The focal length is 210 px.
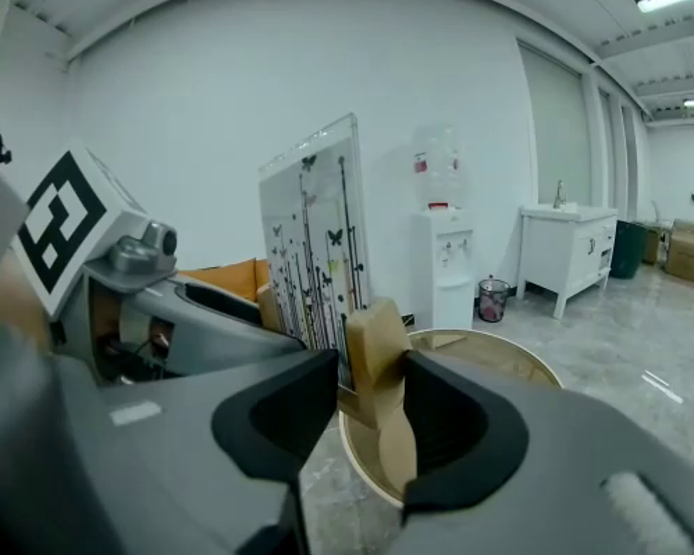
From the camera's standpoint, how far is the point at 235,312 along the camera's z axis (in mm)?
175

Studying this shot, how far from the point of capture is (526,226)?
4.071 feet

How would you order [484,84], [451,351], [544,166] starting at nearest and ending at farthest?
1. [451,351]
2. [484,84]
3. [544,166]

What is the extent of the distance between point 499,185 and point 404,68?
104.1cm

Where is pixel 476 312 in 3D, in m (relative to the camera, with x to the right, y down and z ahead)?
(0.983, 0.292, 1.439)

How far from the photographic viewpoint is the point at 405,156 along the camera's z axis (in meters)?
1.086

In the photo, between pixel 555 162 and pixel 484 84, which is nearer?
pixel 484 84

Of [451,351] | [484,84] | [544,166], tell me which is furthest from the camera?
[544,166]

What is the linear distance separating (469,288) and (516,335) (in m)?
0.512

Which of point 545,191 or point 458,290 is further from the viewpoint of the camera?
point 545,191

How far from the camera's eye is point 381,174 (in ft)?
3.666

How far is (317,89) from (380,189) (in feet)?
2.332

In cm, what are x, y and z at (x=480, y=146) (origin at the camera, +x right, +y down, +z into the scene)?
(89.4, -87.0, 107.1)

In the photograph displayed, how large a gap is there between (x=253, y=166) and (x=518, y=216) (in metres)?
1.882

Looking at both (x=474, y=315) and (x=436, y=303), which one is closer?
(x=436, y=303)

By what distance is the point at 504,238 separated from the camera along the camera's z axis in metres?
1.307

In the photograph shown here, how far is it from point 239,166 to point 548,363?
2069 mm

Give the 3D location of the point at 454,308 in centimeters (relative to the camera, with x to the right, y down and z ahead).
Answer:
(61.0, 18.9, 111.6)

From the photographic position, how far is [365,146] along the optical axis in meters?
1.058

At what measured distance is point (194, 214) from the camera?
110.3 centimetres

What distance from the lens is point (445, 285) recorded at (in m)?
1.055

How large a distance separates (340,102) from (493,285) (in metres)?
1.600

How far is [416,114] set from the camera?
0.998 meters
